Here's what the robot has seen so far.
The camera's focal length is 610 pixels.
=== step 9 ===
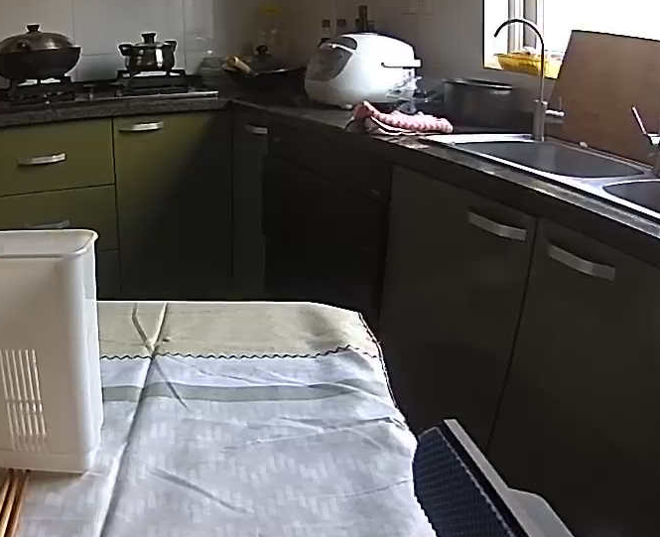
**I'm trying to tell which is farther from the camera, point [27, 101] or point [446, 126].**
Point [27, 101].

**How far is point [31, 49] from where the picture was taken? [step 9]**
About 170cm.

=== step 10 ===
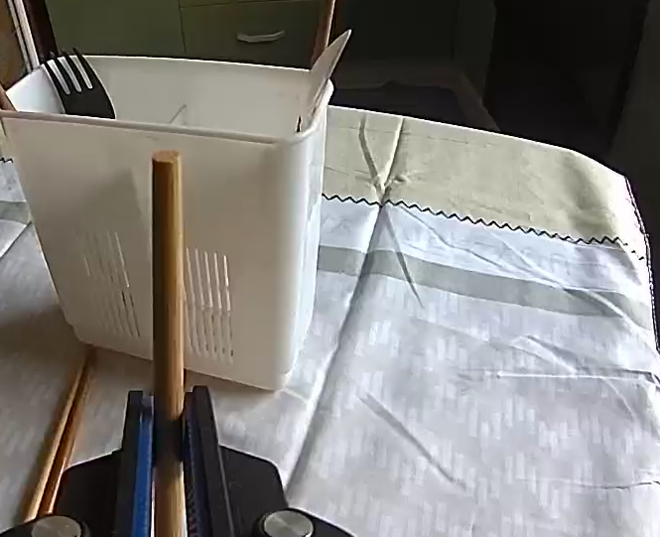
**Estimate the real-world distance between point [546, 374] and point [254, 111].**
About 22cm.

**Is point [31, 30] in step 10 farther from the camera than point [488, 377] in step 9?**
Yes.

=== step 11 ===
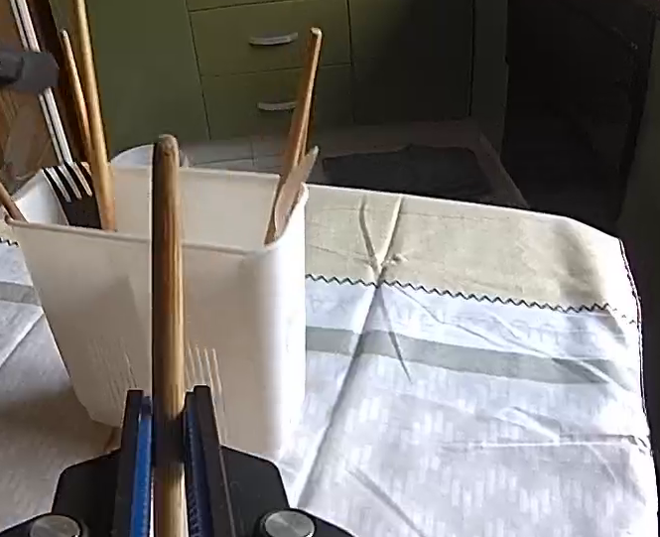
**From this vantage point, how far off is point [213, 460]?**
About 9cm.

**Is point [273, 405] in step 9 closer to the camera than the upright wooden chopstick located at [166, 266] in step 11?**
No.

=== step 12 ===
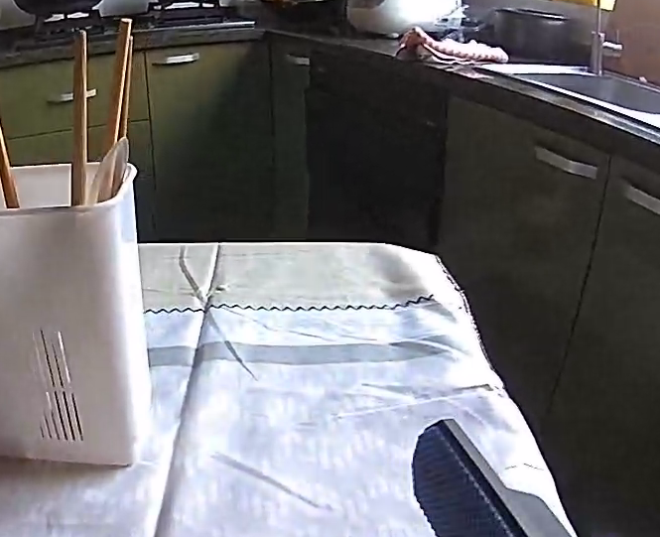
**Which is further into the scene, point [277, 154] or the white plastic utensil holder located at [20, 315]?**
Point [277, 154].

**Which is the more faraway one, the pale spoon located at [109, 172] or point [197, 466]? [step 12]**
Point [197, 466].

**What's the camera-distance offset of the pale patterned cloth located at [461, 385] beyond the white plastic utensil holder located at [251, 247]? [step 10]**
About 8cm.

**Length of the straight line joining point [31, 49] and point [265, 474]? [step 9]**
About 178cm.

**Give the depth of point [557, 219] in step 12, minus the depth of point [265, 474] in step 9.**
53cm.

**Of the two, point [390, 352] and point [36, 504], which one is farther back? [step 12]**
Point [390, 352].

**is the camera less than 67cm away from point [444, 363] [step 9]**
No.

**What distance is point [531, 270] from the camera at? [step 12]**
About 102cm.

